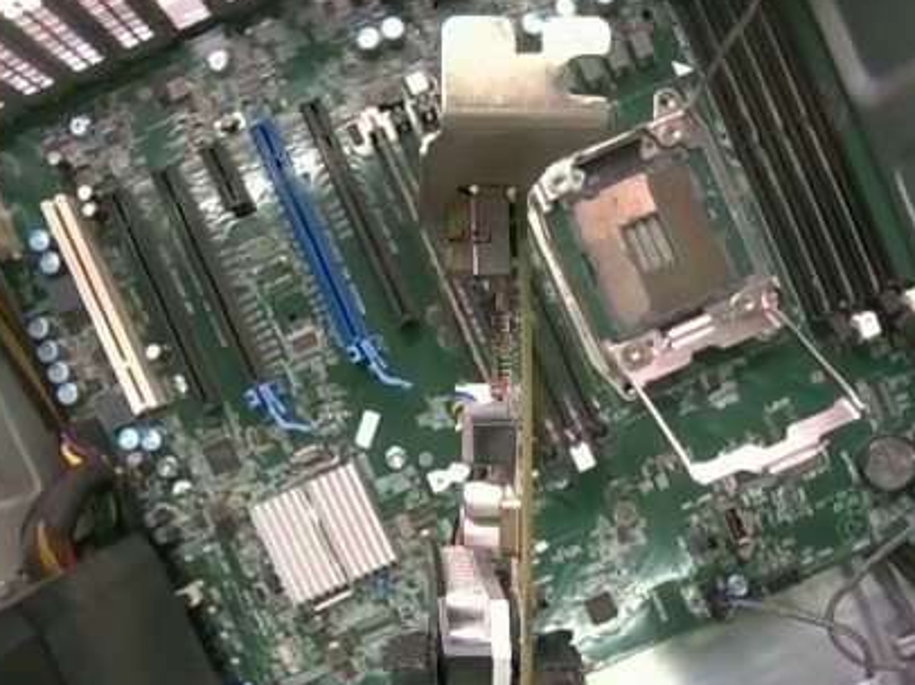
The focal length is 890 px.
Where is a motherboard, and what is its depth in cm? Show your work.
Location: (240, 294)
Opposite edges: (114, 447), (862, 140)
Size in pixels = sqrt((862 - 114)**2 + (447 - 140)**2) = 809 px
Real size ~ 30.6 cm
Depth = focal length * real size / size in pixels = 890 * 30.6 / 809 = 33.7 cm
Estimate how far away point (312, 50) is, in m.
0.335
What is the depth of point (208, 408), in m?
0.335
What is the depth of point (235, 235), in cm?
33.8
